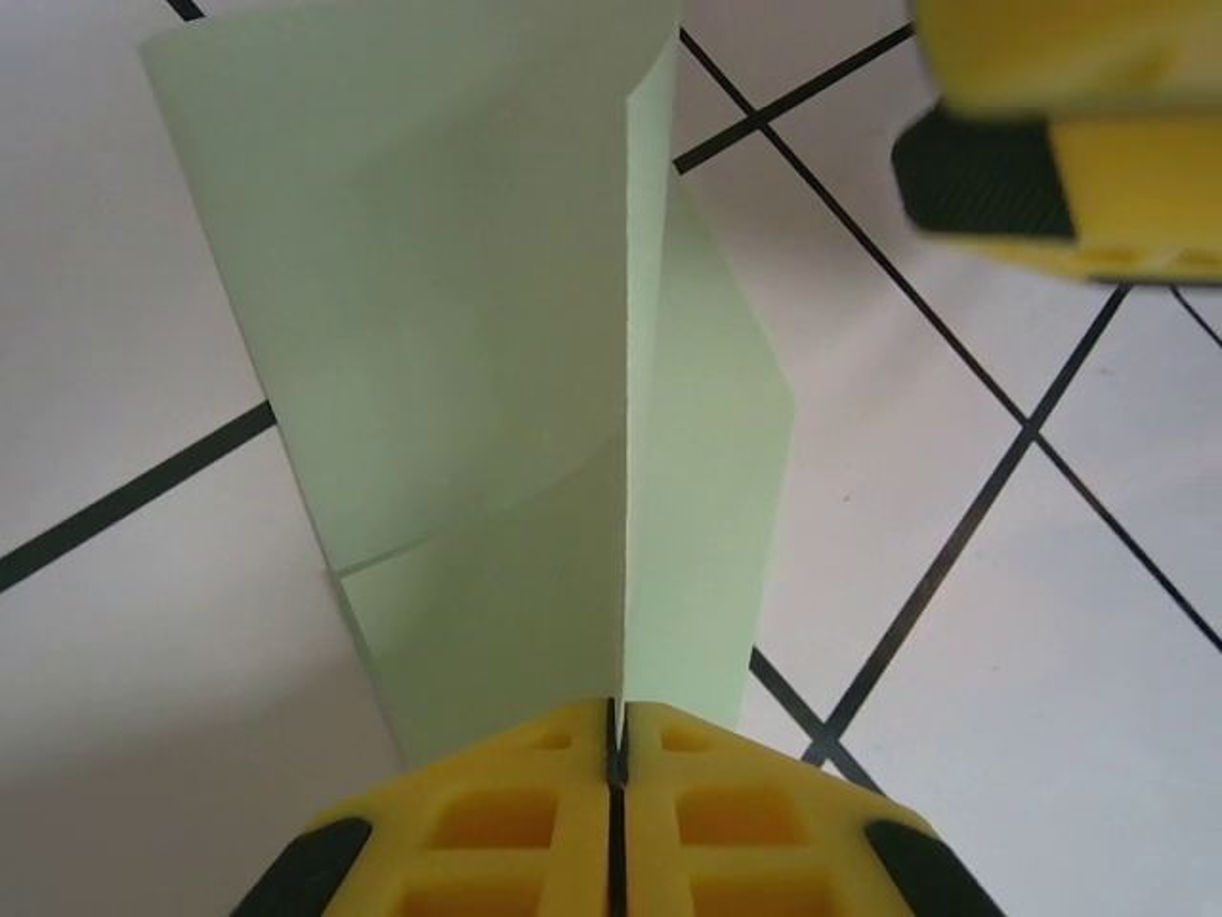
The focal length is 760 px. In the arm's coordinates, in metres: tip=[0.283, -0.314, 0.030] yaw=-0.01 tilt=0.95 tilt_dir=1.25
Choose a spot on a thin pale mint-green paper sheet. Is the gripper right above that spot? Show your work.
Thin pale mint-green paper sheet: pixel (426, 182)
Going straight down, the gripper lands at: (557, 748)
Error right in the image: about -0.030 m
Error up in the image: about 0.098 m
Image right, in the arm's axes = (cos(yaw), sin(yaw)) = (cos(-0.01), sin(-0.01)) = (1.000, -0.010)
Image up, in the arm's axes = (-sin(yaw), cos(yaw)) = (0.010, 1.000)
Move = error right * image right + error up * image up = -0.030 * (1.000, -0.010) + 0.098 * (0.010, 1.000) = (-0.029, 0.098) m
Target = tip + move = (0.283, -0.314) + (-0.029, 0.098) = (0.254, -0.216) m
Length of the move = sqrt((-0.029)^2 + 0.098^2) = 0.102 m
Lined up (within 0.02 m)? 0.102 >= 0.02, so no
